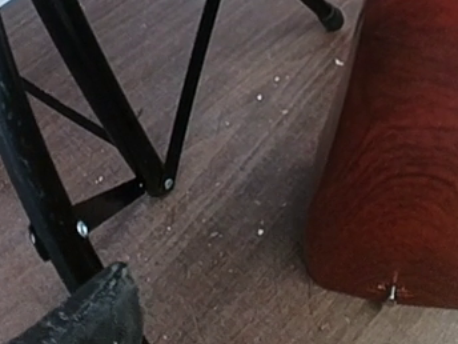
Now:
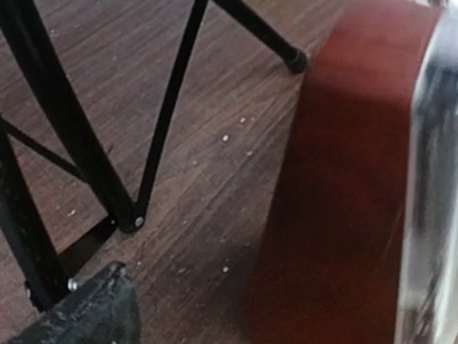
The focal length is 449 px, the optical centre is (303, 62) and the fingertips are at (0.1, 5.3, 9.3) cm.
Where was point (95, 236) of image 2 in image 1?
[123, 201]
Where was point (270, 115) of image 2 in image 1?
[306, 73]
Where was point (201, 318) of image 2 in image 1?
[235, 283]
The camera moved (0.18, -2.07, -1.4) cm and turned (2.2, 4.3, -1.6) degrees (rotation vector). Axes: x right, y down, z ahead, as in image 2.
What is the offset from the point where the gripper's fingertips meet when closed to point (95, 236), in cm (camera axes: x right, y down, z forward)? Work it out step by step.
In image 1: (123, 201)
Lens distortion: too large to triangulate
Depth by eye ≈ 20.1 cm
Right of the camera ≈ -10.7 cm
Down from the camera ≈ 8.9 cm
Offset = (right, down, depth) − fingertips = (-10.7, 8.9, 20.1) − (0.1, 5.3, 9.3) = (-10.8, 3.6, 10.8) cm
Between the fingers? no
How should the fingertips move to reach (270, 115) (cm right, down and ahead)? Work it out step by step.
In image 1: (306, 73)
Lens distortion: small
Without the rotation = (306, 73) rotated by (-2.2, -4.3, 1.6) degrees = (272, 90)
Shift in y = 90 − 115 = -25 px
Pixels from centre = 90 − 62 = 28 px
Depth = (focal length × move down − pixels from centre × move ahead) ÷ shift = (449 × (-2.07) − 28 × (-1.4)) ÷ (-25) = (-929.43 − (-39.2)) ÷ (-25) = -890.23 ÷ (-25) = 35.6 cm
Right of the camera = (x − centre x) × depth ÷ focal length = (270 − 303) × 35.6 ÷ 449 = -2.6 cm
Down from the camera = (y − centre y) × depth ÷ focal length = (115 − 62) × 35.6 ÷ 449 = 4.2 cm
Offset = (right, down, depth) − fingertips = (-2.6, 4.2, 35.6) − (0.1, 5.3, 9.3) = (-2.7, -1.1, 26.3) cm
Between the fingers? no
